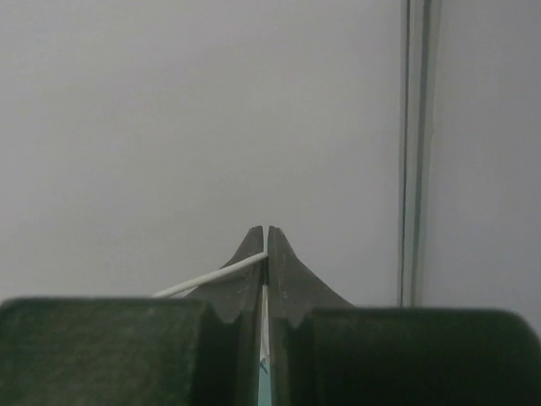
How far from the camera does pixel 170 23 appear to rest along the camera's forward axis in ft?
1.262

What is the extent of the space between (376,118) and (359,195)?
12.0 centimetres

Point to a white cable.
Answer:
(210,276)

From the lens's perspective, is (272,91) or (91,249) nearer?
(272,91)

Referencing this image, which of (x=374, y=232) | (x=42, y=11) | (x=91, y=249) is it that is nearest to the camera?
(x=42, y=11)

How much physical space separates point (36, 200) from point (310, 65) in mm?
369

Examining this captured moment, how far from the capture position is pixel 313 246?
59.7 cm

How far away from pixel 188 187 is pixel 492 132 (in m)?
0.351

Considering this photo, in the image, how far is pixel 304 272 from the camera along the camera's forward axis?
0.324 ft

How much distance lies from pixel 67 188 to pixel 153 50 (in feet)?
0.653

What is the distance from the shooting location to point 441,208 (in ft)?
1.689

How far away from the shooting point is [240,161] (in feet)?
1.596

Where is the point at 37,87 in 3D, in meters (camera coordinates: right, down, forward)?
(-0.245, -0.121, 0.388)

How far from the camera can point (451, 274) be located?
53.6cm

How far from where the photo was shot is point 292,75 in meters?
0.441

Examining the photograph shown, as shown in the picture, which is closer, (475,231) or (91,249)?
(475,231)

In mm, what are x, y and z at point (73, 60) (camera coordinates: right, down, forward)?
(-204, -148, 383)

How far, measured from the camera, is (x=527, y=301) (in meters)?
0.392
